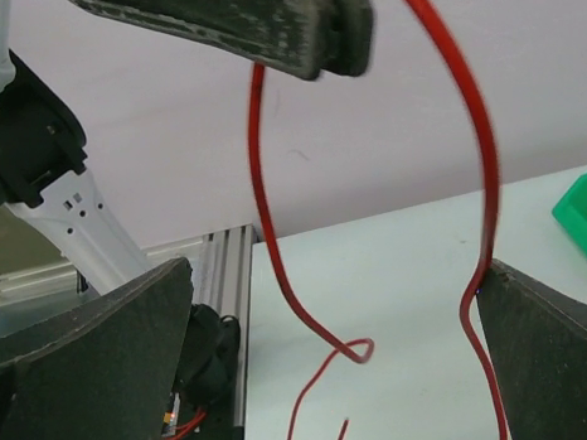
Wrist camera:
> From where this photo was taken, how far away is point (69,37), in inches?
25.9 inches from the camera.
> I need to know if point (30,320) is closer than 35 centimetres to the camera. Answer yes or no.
No.
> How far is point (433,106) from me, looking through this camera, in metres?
It's 0.728 metres away.
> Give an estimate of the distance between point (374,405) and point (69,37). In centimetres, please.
I get 59.8 centimetres.
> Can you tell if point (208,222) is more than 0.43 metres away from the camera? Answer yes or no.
Yes.
